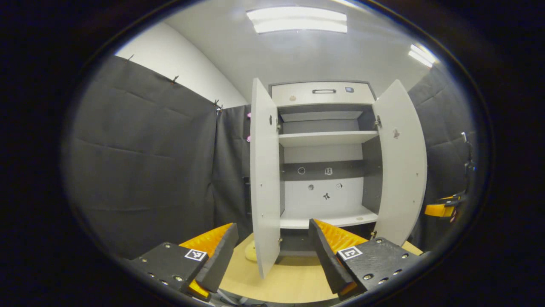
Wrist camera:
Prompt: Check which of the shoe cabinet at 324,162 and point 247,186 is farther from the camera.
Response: point 247,186

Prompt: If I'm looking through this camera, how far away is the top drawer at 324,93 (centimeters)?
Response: 37.4 centimeters

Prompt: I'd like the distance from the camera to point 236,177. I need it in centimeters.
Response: 93.7 centimeters

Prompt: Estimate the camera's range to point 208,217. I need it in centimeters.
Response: 87.3 centimeters

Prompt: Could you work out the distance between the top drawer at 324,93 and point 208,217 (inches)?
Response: 44.5 inches

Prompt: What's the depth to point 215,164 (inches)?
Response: 38.3 inches

